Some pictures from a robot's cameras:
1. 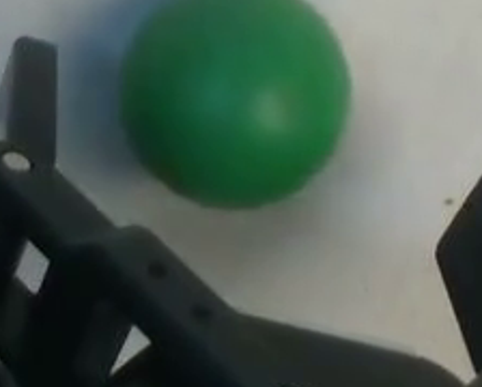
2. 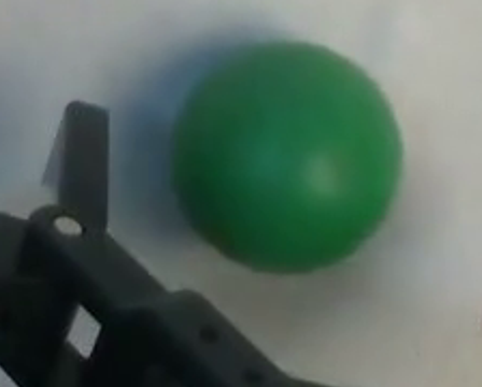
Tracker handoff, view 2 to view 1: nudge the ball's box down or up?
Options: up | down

up

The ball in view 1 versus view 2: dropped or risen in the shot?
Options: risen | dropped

risen

